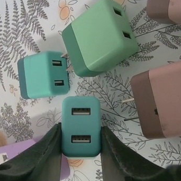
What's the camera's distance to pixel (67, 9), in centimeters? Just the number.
19.6
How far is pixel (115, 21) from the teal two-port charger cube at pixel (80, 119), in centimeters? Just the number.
6.7
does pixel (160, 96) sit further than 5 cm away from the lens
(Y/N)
Y
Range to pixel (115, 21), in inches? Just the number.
5.4
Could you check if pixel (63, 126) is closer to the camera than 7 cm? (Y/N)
N
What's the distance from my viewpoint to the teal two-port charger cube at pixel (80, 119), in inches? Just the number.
5.2
